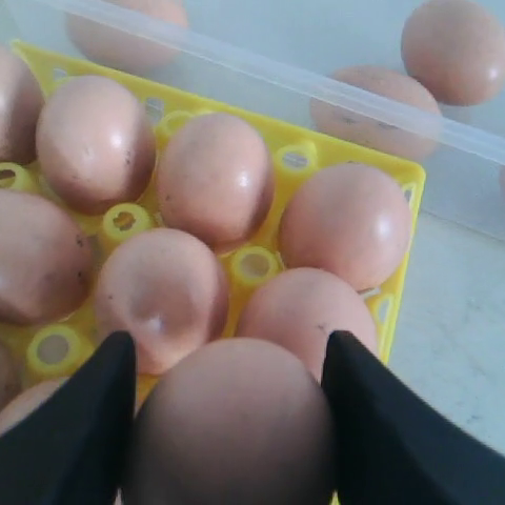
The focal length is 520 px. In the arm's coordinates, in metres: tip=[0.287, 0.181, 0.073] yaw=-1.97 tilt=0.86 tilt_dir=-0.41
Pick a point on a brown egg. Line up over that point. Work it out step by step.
Brown egg: at (230, 421)
Spot straight below the gripper: (231, 369)
Offset right in the image ≈ -0.001 m
Offset up in the image ≈ -0.015 m
Image right, in the arm's axes = (cos(yaw), sin(yaw)) = (cos(-1.97), sin(-1.97)) = (-0.389, -0.921)
Image up, in the arm's axes = (-sin(yaw), cos(yaw)) = (0.921, -0.389)
Move = offset right × image right + offset up × image up = -0.001 × (-0.389, -0.921) + (-0.015) × (0.921, -0.389) = (-0.013, 0.007) m
Target = tip + move = (0.287, 0.181) + (-0.013, 0.007) = (0.274, 0.188) m
Distance to move = √((-0.013)² + 0.007²) = 0.015 m
Lined up before moving (within 0.02 m)? 0.015 < 0.02, so yes
